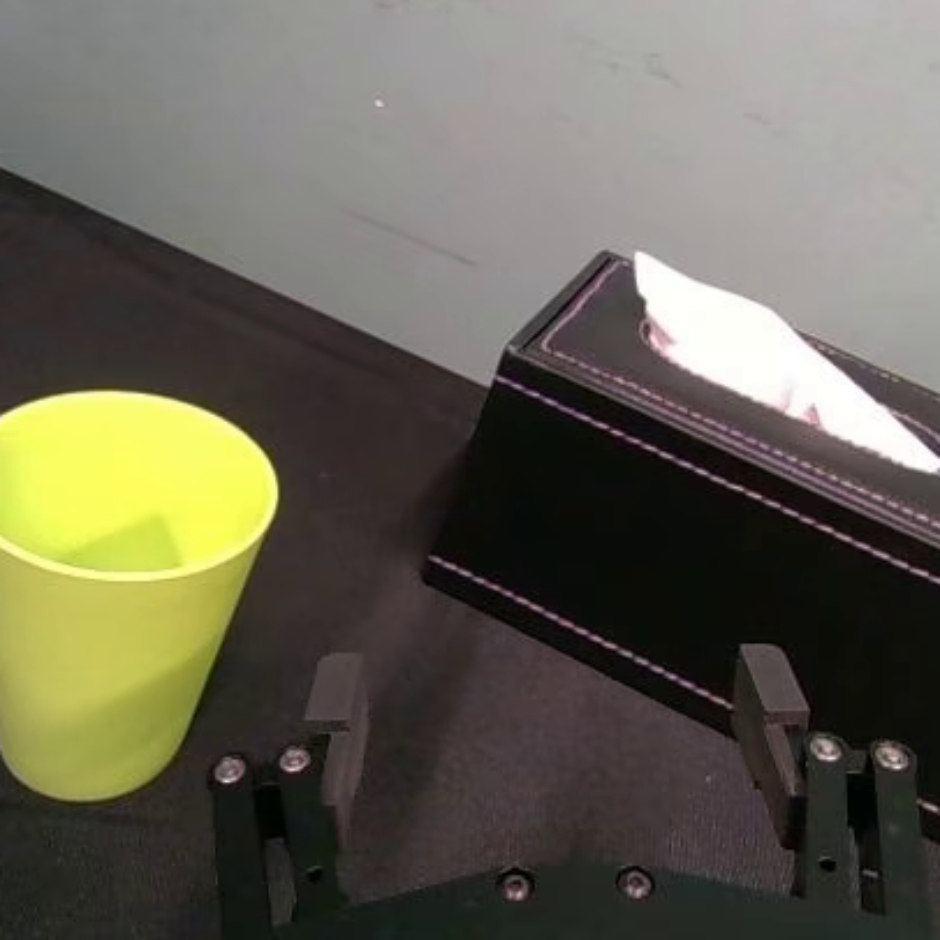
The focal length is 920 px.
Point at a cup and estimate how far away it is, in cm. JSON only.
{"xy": [116, 510], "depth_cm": 22.7}
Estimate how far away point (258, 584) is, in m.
0.294
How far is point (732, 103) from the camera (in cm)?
60.1
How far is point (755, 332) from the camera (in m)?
0.312
